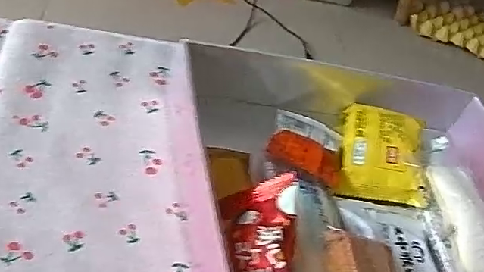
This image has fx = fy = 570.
Question: Which way should the yellow packet near 382,168 be pushed to move it toward the middle of the photo, right or left?
Answer: Left

Question: If this photo were rotated 90 degrees clockwise, would the yellow packet near 382,168 end up nearer the bottom or top?
Answer: Bottom

